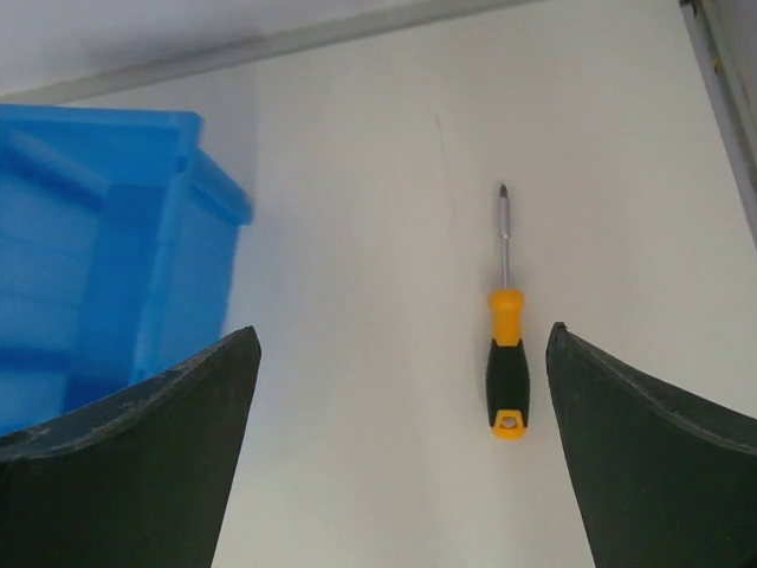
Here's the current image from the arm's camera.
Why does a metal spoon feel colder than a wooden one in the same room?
Metal conducts heat away from your hand faster than wood does.
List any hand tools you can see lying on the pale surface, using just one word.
Screwdriver
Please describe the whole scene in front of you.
A screwdriver with a yellow-orange and black handle lies on a pale surface, with its tip pointing toward the top of the view. A blue plastic bin is partly visible on the left, and my two dark gripper fingers reach in from the lower corners.
Say the depth of the bin at <179, 266>. Report lengths in cm. Number only.
33.0
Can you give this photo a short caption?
Screwdriver beside a blue bin
how much distance between gripper fingers and the screwdriver at <506, 356>
Report lengths in cm. Number only.
22.9
